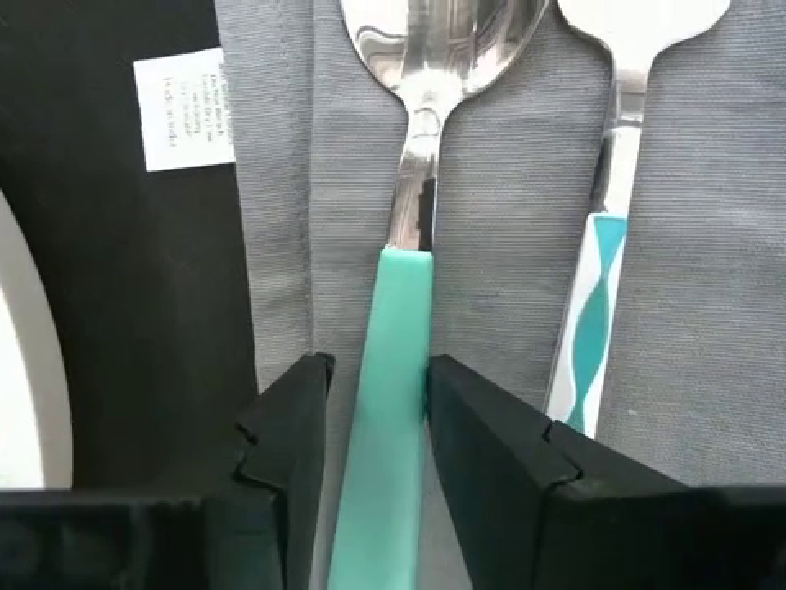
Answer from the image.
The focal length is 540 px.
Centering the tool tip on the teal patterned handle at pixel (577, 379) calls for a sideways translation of thirty-seven millimetres right.
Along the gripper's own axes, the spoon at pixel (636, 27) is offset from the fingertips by forty-two millimetres right, sixty-seven millimetres up and seven millimetres forward.
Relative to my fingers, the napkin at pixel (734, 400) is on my right.
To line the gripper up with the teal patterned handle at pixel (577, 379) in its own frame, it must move four millimetres up.
